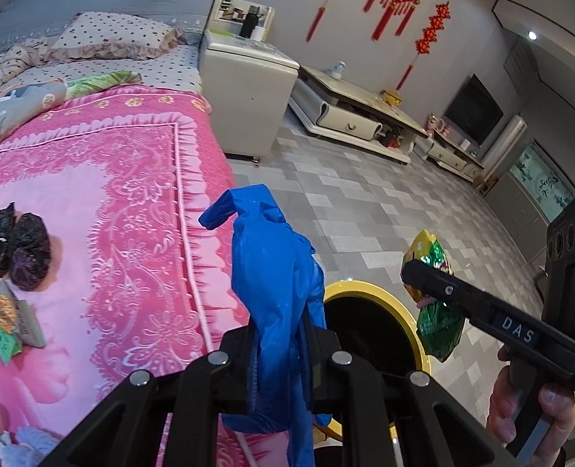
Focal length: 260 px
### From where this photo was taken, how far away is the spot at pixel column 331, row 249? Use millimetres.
Looks like 1176 millimetres.

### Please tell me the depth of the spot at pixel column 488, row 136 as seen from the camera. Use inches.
That's 133.1 inches.

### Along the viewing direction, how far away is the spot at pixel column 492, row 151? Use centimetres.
Depth: 355.4 centimetres.

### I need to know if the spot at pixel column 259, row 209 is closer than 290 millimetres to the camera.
yes

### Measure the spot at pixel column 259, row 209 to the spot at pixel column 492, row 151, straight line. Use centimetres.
About 547.1 centimetres.

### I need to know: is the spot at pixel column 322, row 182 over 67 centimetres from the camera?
yes

